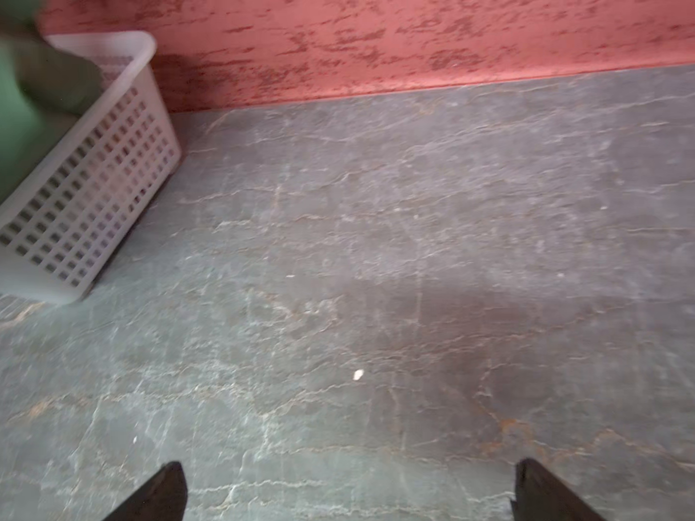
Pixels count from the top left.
Prompt: whats the distance to the white basket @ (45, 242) from the gripper fingers
Answer in cm. Digits only.
Response: 30.7

